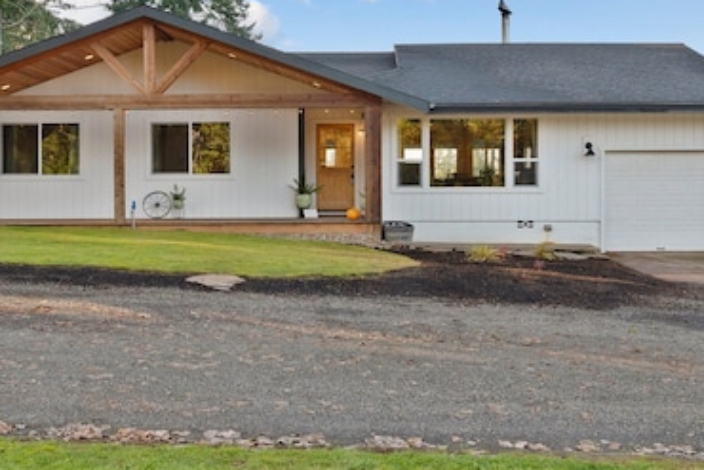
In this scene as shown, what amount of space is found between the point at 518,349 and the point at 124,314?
389 centimetres

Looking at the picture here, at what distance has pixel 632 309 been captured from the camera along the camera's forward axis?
8848 millimetres

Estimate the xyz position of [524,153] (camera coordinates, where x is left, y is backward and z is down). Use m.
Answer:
(-3.39, -14.42, -1.63)

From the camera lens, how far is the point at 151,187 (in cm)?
1503

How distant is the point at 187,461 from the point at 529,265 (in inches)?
355

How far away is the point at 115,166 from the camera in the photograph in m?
14.3

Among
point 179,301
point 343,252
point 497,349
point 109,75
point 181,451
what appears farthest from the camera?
point 109,75

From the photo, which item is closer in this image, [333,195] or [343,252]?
[343,252]

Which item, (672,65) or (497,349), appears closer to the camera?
(497,349)

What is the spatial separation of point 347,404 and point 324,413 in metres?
0.26

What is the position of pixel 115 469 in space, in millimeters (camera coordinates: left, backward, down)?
(1151, -3611, 1132)

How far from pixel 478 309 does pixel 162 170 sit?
8.80 meters

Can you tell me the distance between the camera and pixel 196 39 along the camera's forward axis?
44.5 feet

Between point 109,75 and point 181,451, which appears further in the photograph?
point 109,75

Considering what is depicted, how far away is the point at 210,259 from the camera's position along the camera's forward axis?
10.8 meters

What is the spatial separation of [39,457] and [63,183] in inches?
484

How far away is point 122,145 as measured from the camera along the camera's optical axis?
14.1m

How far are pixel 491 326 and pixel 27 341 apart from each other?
444 centimetres

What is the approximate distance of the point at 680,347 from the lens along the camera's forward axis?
6949 mm

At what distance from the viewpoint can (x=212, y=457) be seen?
3.84m

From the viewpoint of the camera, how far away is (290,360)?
19.7 feet

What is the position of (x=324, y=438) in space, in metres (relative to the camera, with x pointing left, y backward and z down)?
(0.16, -4.26, 1.16)

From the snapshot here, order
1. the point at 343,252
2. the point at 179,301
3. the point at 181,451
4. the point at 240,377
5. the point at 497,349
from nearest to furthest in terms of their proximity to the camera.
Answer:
the point at 181,451 < the point at 240,377 < the point at 497,349 < the point at 179,301 < the point at 343,252
